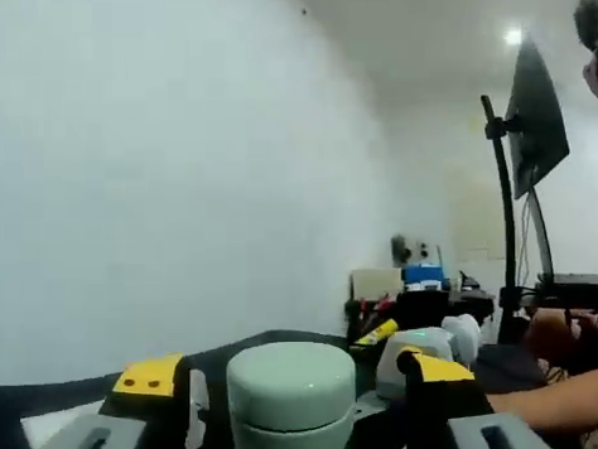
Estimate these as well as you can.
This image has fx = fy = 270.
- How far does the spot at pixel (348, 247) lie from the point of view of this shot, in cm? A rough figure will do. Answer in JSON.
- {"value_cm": 125}
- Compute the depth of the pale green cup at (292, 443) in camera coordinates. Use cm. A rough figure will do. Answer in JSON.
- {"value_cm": 8}
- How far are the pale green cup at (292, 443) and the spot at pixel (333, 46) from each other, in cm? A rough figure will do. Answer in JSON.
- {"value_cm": 185}
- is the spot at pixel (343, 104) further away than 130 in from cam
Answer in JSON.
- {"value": false}
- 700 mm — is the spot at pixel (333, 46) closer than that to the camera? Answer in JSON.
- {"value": false}
